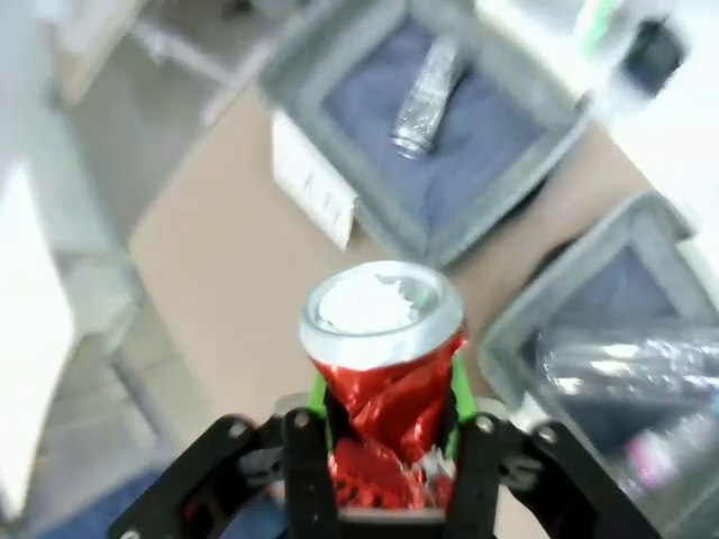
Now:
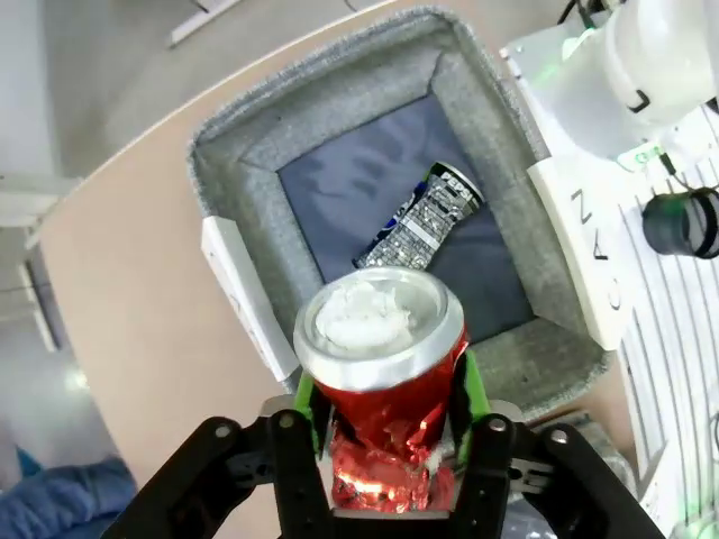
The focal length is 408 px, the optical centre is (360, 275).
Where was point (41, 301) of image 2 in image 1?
[134, 395]
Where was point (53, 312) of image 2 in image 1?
[148, 403]
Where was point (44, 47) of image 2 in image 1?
[82, 171]
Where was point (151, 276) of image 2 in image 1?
[237, 231]
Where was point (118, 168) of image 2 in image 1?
[193, 165]
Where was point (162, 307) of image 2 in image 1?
[251, 251]
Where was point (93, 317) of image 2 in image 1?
[190, 292]
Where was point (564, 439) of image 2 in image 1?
on the gripper
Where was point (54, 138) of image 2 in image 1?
[114, 246]
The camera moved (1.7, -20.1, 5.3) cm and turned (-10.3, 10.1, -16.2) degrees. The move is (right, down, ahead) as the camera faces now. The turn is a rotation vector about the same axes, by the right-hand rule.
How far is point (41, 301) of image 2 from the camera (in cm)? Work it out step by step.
Same point in image 1: (134, 395)
Lens distortion: too large to triangulate
Depth by eye ≈ 150.2 cm
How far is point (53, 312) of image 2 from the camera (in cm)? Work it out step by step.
Same point in image 1: (148, 403)
Lens distortion: too large to triangulate
Depth by eye ≈ 149.4 cm
